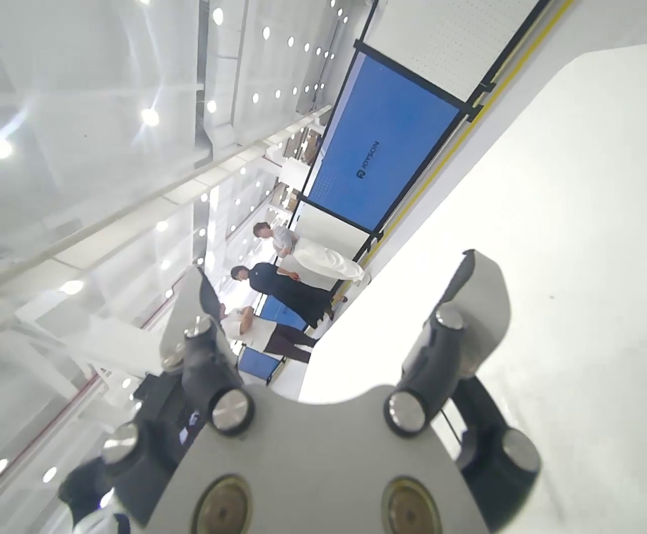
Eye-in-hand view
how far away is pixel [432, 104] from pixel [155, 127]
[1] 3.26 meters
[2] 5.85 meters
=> 1
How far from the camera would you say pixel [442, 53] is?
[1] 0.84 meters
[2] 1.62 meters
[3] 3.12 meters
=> 2
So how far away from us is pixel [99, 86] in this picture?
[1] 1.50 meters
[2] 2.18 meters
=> 2
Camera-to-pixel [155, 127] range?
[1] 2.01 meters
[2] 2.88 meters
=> 2
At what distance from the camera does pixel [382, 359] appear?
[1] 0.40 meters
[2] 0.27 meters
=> 1
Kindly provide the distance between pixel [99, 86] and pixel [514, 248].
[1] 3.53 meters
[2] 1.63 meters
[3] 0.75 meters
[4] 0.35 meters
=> 1
